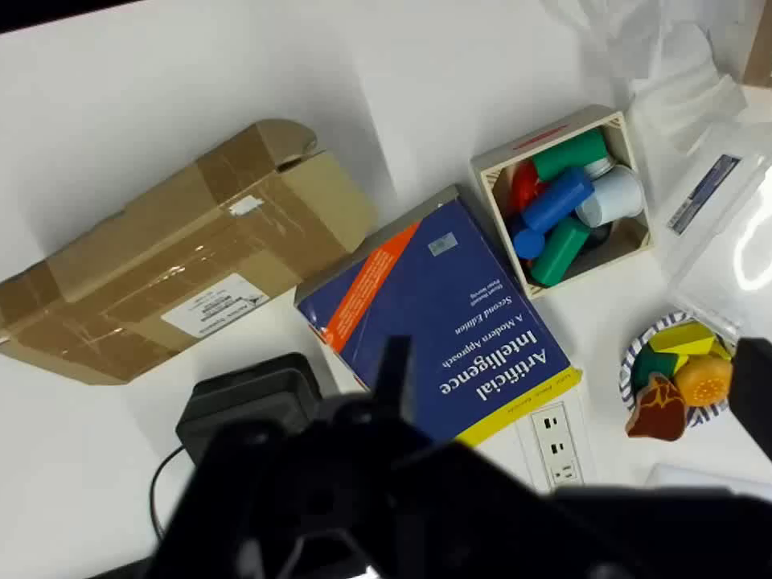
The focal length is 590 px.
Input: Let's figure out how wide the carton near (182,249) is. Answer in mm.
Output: That'd be about 128 millimeters.
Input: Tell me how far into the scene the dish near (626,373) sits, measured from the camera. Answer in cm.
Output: Around 61.6 centimeters.
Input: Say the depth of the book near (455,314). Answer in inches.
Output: I'd say 21.8 inches.
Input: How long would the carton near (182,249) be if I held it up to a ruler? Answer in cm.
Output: I'd put the carton near (182,249) at 29.5 centimeters.
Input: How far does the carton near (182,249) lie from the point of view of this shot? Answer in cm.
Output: The camera is 44.5 centimeters from the carton near (182,249).
